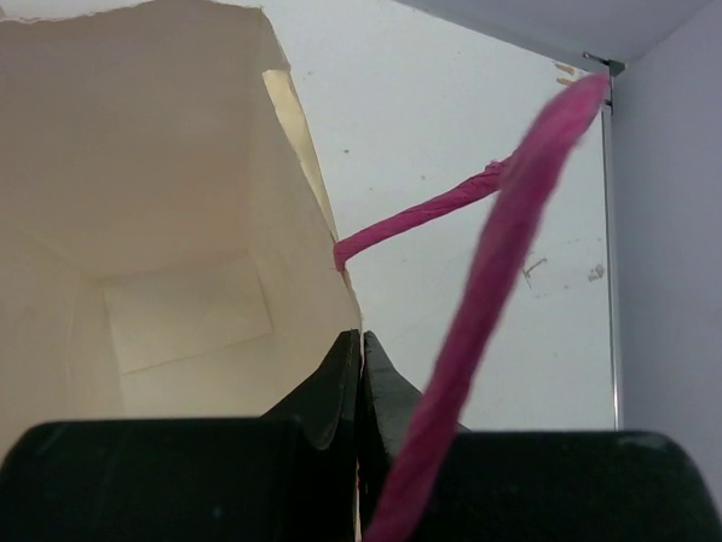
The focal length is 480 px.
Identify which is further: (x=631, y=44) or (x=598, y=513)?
(x=631, y=44)

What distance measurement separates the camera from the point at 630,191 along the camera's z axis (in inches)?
20.75

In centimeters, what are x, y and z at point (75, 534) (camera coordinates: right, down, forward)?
(-1.8, 1.6, 2.9)

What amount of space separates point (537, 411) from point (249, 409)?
249 millimetres

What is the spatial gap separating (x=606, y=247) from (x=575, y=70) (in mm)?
212

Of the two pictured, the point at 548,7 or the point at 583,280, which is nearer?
the point at 583,280

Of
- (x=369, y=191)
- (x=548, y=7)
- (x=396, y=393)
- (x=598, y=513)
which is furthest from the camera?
(x=548, y=7)

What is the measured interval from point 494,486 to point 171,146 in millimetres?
190

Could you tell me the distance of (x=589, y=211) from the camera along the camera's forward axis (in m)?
0.495

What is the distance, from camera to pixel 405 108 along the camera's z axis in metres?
0.460

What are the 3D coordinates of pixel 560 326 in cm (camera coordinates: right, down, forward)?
(18.9, 5.2, 44.8)

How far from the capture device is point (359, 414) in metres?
0.093

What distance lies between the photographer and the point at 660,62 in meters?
0.539

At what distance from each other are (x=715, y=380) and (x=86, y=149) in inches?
19.48

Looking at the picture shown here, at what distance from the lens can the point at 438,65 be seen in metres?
0.485

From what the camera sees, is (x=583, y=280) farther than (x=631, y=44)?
No

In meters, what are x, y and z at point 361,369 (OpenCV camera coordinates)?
(0.000, 0.024, 0.114)

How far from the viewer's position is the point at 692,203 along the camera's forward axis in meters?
0.466

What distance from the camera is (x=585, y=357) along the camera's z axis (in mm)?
447

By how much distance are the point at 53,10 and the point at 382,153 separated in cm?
29.4

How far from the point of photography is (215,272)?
1.164ft

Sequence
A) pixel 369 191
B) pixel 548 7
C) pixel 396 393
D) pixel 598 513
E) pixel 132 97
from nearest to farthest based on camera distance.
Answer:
pixel 598 513
pixel 396 393
pixel 132 97
pixel 369 191
pixel 548 7

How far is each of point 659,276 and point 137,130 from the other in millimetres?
499
